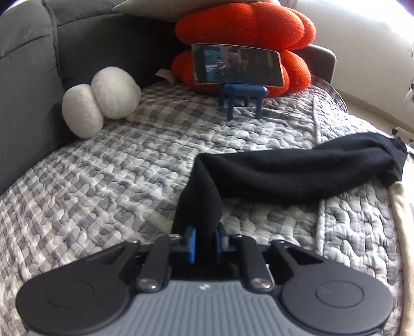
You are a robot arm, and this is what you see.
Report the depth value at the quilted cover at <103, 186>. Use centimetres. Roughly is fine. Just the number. 23
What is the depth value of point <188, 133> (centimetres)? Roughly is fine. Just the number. 30
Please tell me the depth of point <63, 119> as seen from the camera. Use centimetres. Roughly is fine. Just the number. 30
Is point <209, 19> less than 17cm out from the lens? nope
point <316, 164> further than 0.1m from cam yep
